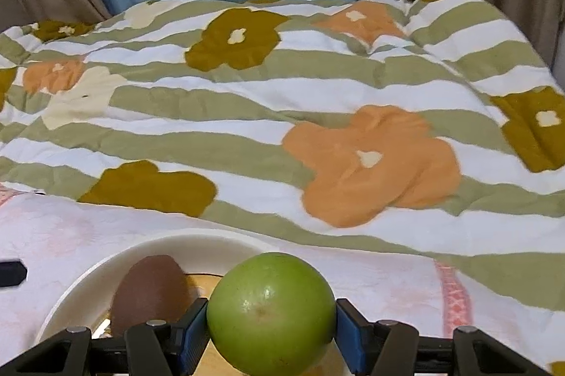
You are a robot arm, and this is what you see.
**Question:** After rotating the image 360 degrees, is the brown fruit at pixel (156, 288) on the left or right of the green fruit at pixel (270, 312)?
**Answer:** left

**Question:** Were the two exactly the same model, which would appear tinier in this gripper's view, the brown fruit at pixel (156, 288) or the green fruit at pixel (270, 312)?
**Answer:** the brown fruit

**Question:** With pixel x growing to the right, is the x of the brown fruit at pixel (156, 288) minus the x of the green fruit at pixel (270, 312) negative or positive?
**Answer:** negative

